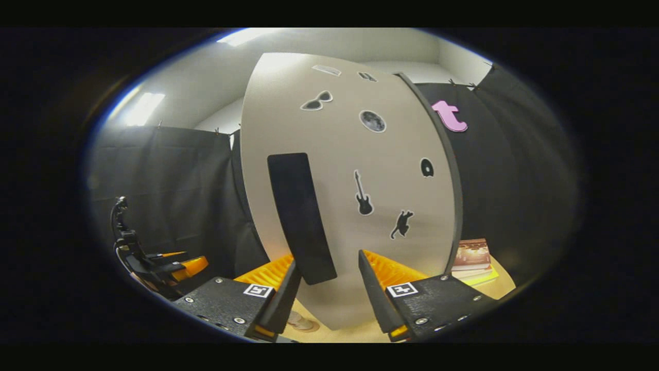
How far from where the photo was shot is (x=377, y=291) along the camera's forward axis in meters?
0.076

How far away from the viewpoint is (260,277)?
9.0cm

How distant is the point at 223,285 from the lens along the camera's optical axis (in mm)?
61

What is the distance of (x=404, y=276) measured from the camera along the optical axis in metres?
0.088

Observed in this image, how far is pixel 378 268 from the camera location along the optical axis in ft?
0.356

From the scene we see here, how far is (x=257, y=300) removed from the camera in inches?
2.21

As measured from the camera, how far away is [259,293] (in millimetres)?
63

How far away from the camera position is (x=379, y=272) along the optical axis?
0.101 m

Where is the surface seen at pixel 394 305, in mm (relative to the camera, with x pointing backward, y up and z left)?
(-55, -64, -33)

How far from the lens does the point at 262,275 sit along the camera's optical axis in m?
0.094
